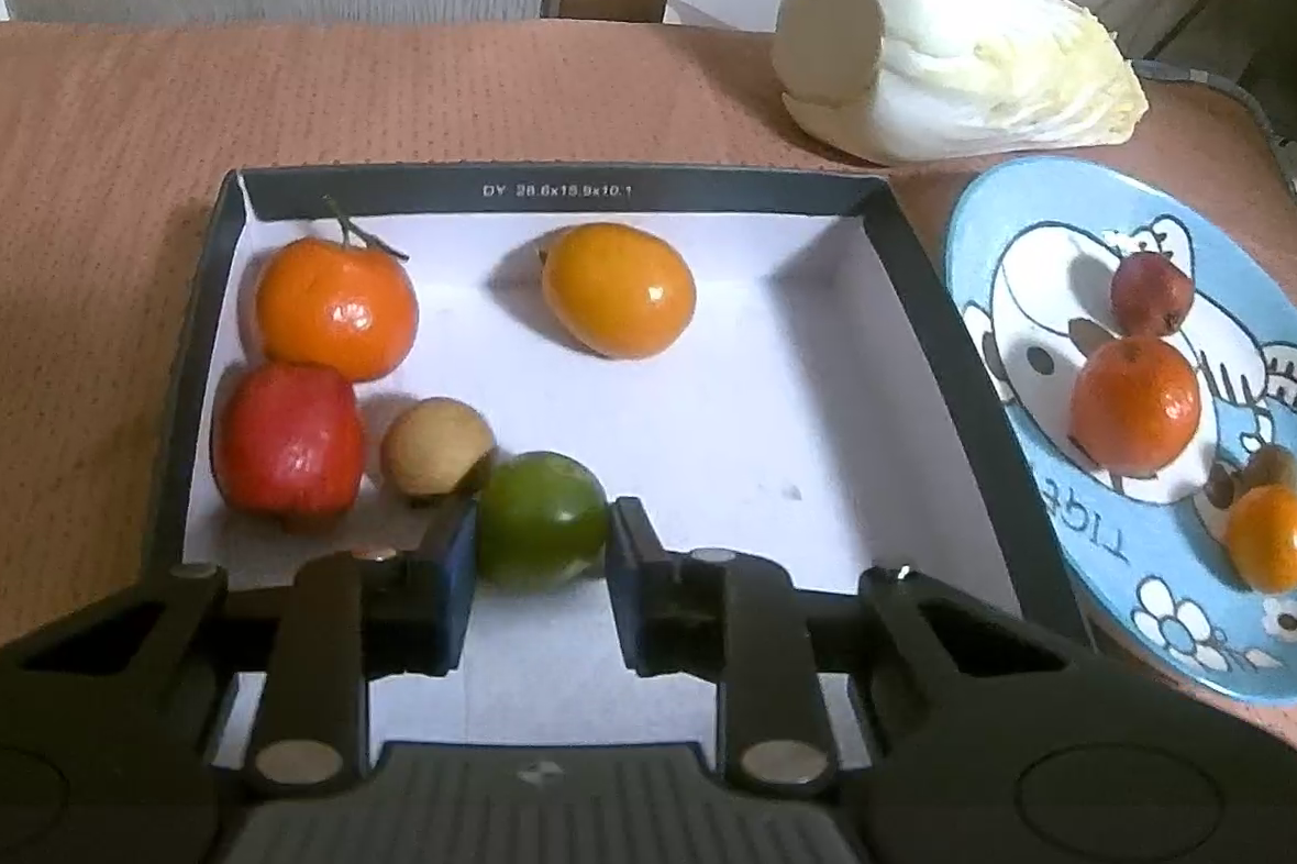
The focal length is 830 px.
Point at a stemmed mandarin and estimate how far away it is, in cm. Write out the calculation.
Position in the image: (335, 308)
Opposite edges: (255, 288), (417, 329)
Size in the image = sqrt((417 - 255)**2 + (329 - 288)**2) = 167 px
True size ~ 3.7 cm
Distance = focal length * true size / size in the image = 830 * 3.7 / 167 = 18.4 cm
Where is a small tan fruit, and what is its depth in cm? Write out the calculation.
Position in the image: (436, 446)
Opposite edges: (379, 466), (493, 431)
Size in the image = sqrt((493 - 379)**2 + (466 - 431)**2) = 119 px
True size ~ 2.5 cm
Distance = focal length * true size / size in the image = 830 * 2.5 / 119 = 17.4 cm
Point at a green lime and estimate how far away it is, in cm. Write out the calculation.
Position in the image: (545, 518)
Opposite edges: (542, 452), (542, 590)
Size in the image = 590 - 452 = 138 px
True size ~ 2.5 cm
Distance = focal length * true size / size in the image = 830 * 2.5 / 138 = 15.0 cm
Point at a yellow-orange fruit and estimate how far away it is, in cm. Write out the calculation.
Position in the image: (616, 289)
Opposite edges: (541, 291), (696, 291)
Size in the image = 696 - 541 = 155 px
True size ~ 3.7 cm
Distance = focal length * true size / size in the image = 830 * 3.7 / 155 = 19.8 cm
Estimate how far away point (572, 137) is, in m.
0.263
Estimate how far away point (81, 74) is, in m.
0.267
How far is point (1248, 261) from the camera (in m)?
0.230
